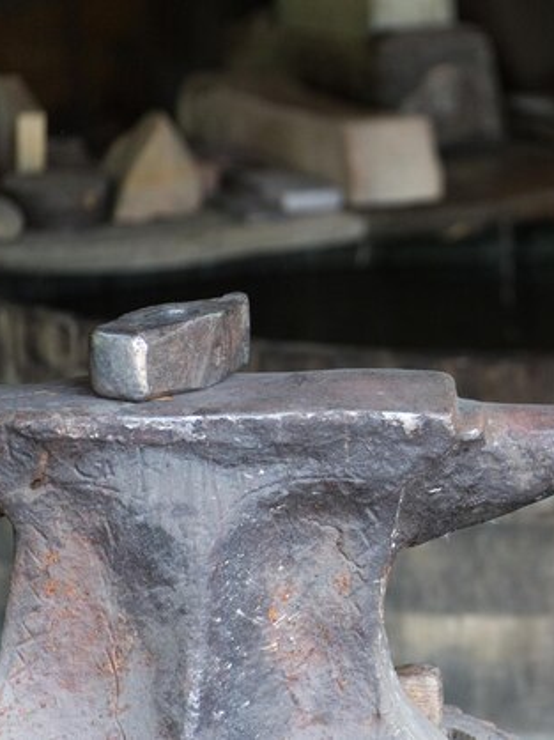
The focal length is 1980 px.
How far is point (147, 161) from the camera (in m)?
3.79
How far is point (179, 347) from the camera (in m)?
1.61
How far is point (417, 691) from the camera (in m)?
1.83
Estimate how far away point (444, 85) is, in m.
4.41
